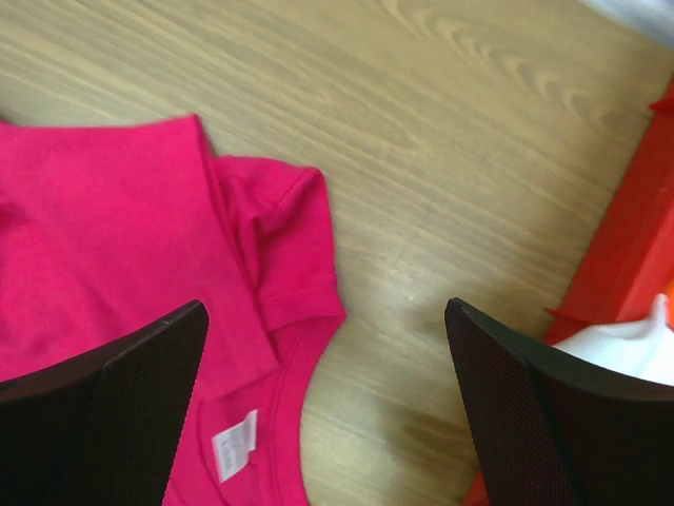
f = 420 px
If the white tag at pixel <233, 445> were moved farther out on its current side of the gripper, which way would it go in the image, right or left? left
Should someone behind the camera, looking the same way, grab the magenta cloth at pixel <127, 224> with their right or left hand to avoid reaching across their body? left
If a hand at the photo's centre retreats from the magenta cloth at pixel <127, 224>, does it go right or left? right
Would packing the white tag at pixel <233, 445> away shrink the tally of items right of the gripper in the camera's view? no
